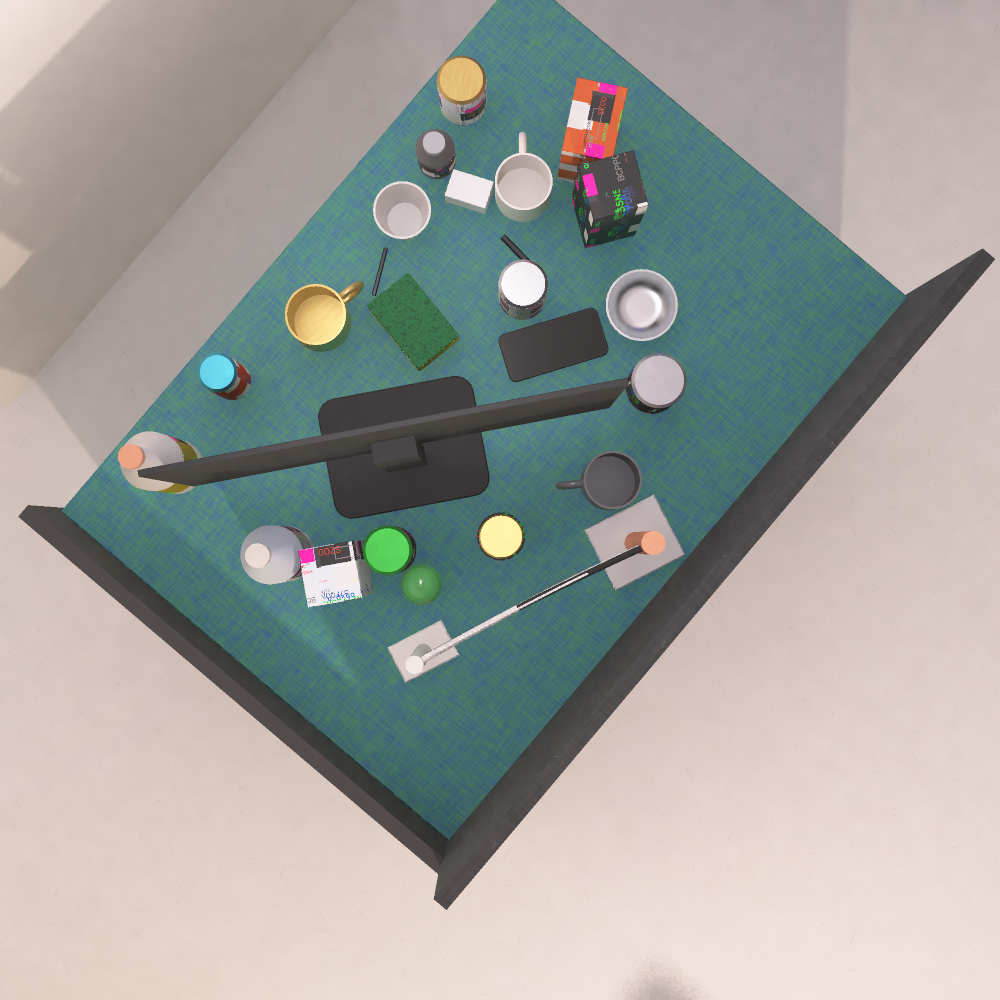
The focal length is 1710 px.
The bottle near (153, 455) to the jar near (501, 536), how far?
That's roughly 1.5 ft.

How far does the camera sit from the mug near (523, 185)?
7.9 ft, roughly.

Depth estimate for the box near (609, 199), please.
Looks like 7.1 ft.

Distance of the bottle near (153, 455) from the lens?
Looks like 7.1 ft.

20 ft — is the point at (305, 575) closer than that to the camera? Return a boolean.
true

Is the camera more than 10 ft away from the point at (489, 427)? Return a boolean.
false

